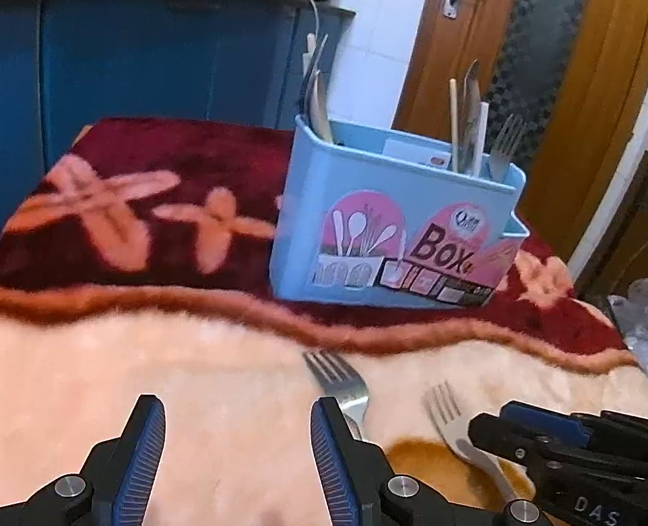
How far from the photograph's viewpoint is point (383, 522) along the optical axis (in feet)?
0.230

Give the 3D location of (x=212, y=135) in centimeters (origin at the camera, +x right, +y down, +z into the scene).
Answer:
(-12.7, -15.3, 46.7)

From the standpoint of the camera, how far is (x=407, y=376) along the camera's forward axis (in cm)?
24.2

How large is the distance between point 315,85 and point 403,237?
0.348ft

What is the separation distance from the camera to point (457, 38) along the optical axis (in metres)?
1.244

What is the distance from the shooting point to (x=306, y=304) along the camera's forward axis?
27.1cm

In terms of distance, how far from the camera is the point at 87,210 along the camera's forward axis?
0.287 meters

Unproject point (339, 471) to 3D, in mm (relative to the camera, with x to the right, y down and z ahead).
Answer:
(5, 46, 85)

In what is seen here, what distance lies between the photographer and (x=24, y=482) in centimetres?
12.5

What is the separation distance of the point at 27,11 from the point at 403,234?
619 millimetres

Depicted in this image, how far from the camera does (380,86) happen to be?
1.526 meters

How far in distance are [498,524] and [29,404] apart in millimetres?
198

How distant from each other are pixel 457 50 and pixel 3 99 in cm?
133.9

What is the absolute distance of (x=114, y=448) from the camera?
0.080 metres

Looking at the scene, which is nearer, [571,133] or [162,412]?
[162,412]

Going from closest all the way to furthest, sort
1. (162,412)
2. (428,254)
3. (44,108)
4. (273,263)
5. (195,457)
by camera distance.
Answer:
(162,412)
(195,457)
(428,254)
(273,263)
(44,108)

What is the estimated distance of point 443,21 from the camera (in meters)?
1.226

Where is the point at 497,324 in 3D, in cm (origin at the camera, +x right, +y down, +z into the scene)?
(14.2, 4.6, 31.5)

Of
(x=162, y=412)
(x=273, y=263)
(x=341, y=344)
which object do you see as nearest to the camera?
(x=162, y=412)

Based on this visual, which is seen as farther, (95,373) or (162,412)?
(95,373)

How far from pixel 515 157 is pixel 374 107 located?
57.7 cm

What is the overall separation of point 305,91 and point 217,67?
82.7cm
